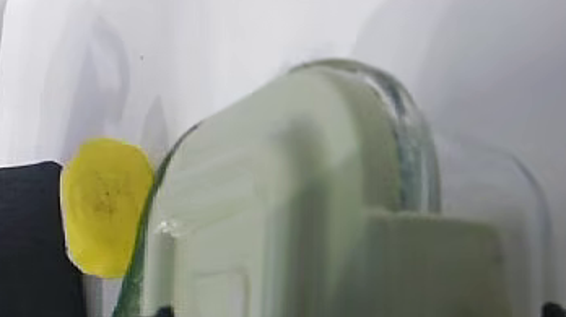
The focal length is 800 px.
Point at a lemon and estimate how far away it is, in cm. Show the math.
Pixel: (108, 181)
Edges: (81, 268), (118, 140)
Size in pixels = sqrt((118 - 81)^2 + (268 - 140)^2) = 133 px
Real size ≈ 6.2 cm
Distance = focal length * real size / size in pixels = 800 * 6.2 / 133 = 37.3 cm
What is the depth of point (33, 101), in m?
0.738
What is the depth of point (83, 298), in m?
0.469
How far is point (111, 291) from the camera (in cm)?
43.2
